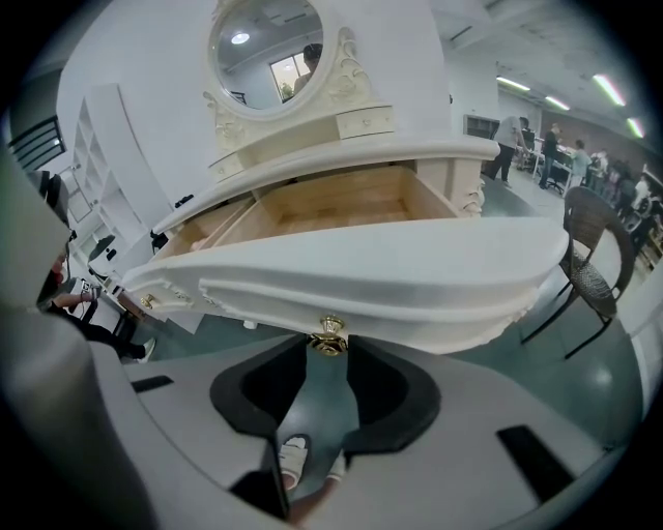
farther from camera (pixel (255, 204) vs pixel (395, 238)): Pixel (255, 204).
pixel (408, 235) observed depth: 10 centimeters.
estimated depth of pixel (289, 260): 11 centimeters.
pixel (323, 322) depth (from camera): 12 centimeters.
proximity winner pixel (258, 122) vs pixel (383, 197): Pixel (383, 197).
pixel (289, 260)–pixel (323, 322) distance: 6 centimeters.
